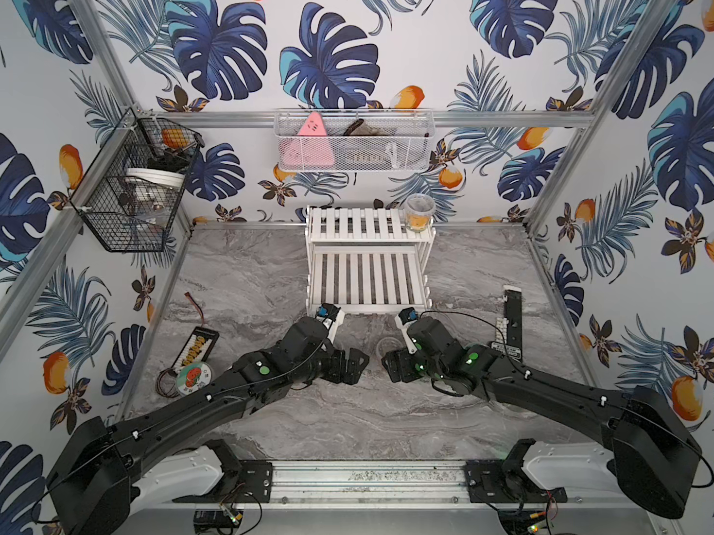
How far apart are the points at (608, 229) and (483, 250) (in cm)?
33.9
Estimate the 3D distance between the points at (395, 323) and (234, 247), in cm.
63.3
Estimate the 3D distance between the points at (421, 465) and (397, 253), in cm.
51.1
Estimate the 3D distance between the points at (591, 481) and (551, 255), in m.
0.814
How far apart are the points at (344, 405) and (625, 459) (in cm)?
55.8
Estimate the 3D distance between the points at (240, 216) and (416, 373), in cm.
82.2
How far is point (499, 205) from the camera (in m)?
1.230
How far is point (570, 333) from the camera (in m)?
1.032
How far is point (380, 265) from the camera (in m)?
0.973
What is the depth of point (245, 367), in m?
0.575
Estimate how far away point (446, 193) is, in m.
1.181
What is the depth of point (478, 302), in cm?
105.0
